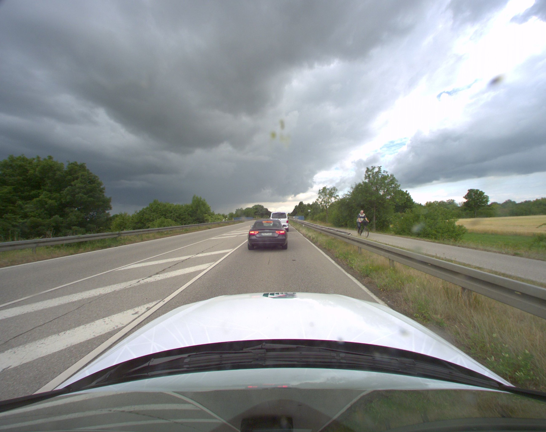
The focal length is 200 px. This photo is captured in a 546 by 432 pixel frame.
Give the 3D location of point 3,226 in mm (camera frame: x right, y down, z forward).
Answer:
(-19698, 840, 14739)

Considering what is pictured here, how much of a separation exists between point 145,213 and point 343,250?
31863 mm

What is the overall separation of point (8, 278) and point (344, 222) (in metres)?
25.5

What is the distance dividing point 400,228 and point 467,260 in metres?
9.71

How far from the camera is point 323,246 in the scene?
9302mm

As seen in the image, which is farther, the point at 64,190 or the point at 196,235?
the point at 64,190

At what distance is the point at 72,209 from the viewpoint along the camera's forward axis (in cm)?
1940

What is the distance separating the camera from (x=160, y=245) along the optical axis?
37.7 ft

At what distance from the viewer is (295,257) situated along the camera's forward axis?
24.7 feet

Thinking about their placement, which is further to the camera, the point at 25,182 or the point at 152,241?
the point at 25,182

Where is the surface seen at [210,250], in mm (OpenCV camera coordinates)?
(-3072, 1614, 9465)

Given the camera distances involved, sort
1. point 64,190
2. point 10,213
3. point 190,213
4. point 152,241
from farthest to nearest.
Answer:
point 190,213, point 64,190, point 10,213, point 152,241

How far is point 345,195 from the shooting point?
23.1 metres

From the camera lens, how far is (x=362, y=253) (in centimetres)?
684

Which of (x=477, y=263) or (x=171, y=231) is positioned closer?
(x=477, y=263)

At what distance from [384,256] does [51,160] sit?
29281 millimetres

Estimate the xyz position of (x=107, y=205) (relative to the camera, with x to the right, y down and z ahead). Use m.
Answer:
(-18.17, -0.97, 21.99)

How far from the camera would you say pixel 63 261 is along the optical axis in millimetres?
7399

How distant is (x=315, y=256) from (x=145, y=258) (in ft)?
21.1

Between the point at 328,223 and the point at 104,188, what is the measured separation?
29.4 metres

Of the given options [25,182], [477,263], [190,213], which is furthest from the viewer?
[190,213]

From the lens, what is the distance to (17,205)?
17.3m

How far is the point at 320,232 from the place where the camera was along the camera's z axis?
1417cm
